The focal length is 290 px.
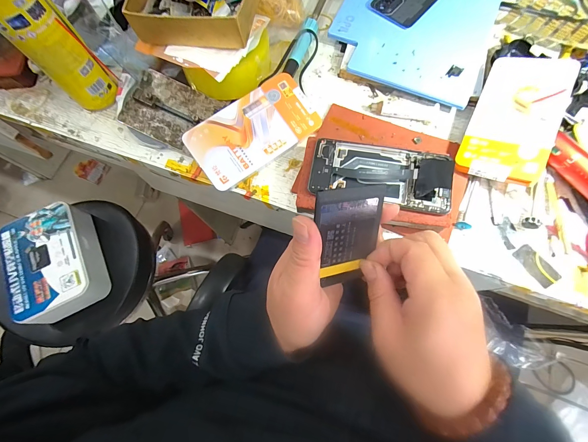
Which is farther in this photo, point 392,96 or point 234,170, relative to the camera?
point 392,96

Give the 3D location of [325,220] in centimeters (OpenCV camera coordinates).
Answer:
(2.4, 0.0, 21.7)

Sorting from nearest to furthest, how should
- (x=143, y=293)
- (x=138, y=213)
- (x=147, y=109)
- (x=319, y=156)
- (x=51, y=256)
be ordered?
(x=319, y=156) → (x=147, y=109) → (x=51, y=256) → (x=143, y=293) → (x=138, y=213)

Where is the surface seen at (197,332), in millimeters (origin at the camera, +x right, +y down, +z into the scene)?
(-90, 105, 270)

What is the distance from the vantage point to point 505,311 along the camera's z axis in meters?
0.57

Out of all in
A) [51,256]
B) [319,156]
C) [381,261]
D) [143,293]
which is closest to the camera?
[381,261]

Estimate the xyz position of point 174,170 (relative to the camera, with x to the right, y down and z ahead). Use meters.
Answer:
(-0.165, -0.070, 0.399)

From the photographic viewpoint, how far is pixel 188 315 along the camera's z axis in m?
0.28

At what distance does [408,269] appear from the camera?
21.3 centimetres

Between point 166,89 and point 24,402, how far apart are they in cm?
37.6

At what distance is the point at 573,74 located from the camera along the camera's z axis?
0.35 meters

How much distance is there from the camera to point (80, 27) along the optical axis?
42.8cm

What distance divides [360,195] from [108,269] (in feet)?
2.18

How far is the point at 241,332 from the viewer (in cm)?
27.1

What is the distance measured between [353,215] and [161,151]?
310 millimetres

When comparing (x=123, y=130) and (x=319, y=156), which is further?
(x=123, y=130)

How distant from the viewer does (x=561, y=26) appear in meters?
0.44

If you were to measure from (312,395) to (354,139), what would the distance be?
30.9 centimetres

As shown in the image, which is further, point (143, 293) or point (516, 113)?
point (143, 293)

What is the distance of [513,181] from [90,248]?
2.560ft

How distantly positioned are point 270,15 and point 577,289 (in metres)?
0.54

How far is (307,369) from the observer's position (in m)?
0.28

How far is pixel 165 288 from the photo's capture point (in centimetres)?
107.1
